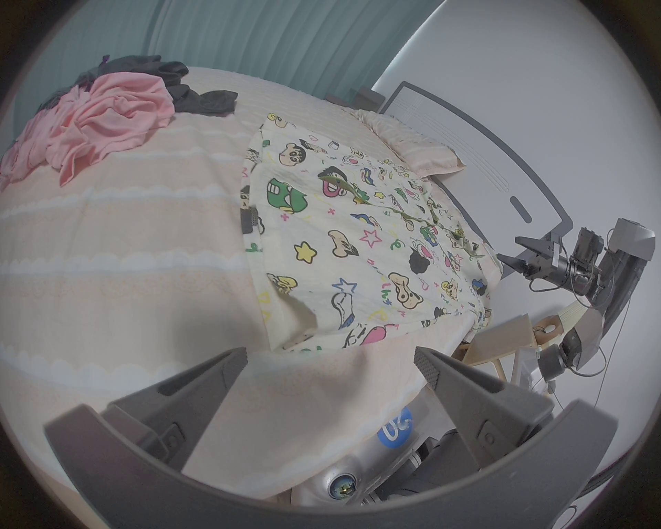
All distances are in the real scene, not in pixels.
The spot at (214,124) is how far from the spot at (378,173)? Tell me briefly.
Roughly 347 mm in a straight line.
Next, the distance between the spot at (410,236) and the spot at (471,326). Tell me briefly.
About 231 mm, straight-line.
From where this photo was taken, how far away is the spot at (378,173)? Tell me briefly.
381 mm, roughly.
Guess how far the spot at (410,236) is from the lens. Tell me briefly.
288 mm, roughly.
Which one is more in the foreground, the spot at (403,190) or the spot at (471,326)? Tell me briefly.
The closer one is the spot at (471,326).
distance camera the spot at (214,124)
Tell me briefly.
That's 217 mm.
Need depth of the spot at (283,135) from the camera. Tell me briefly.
280 mm or so.
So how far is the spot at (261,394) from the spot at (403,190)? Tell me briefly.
That's roughly 485 mm.
